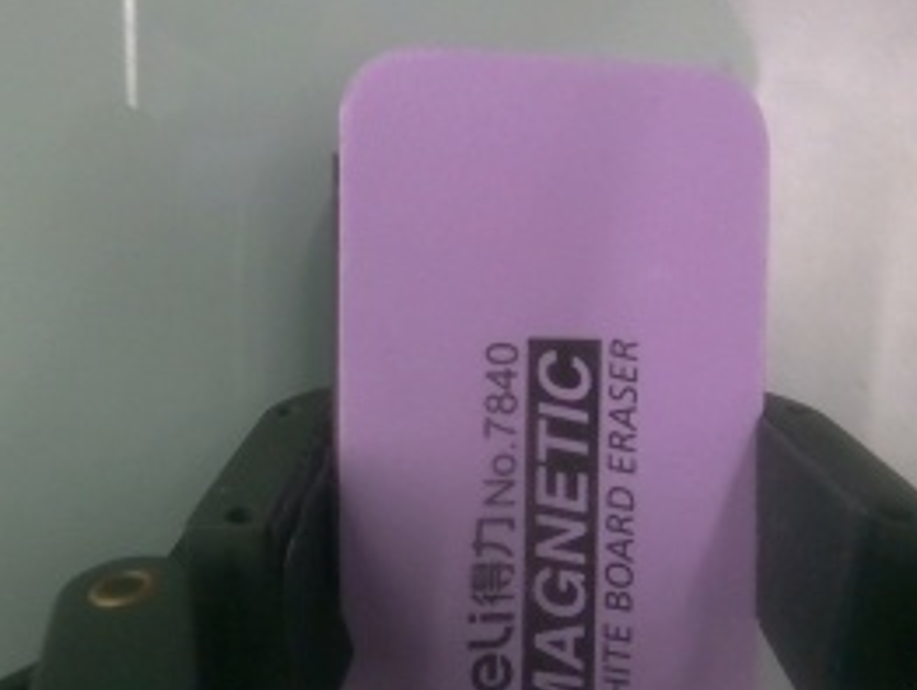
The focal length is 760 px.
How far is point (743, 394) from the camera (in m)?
0.081
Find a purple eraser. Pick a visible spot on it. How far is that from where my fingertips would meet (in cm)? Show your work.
Where the fingertips would meet: at (527, 450), depth ≈ 11.4 cm
Purple eraser: at (551, 180), depth ≈ 8.0 cm
Forward = object depth − fingertip depth = 8.0 − 11.4 = -3.4 cm
Right of the fingertips ≈ 0.0 cm
Down from the fingertips ≈ -3.1 cm
Straight-line distance = √(forward² + right² + down²) = √((-3.4)² + 0.0² + (-3.1)²) = 4.6 cm
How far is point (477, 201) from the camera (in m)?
0.080
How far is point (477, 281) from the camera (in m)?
0.079
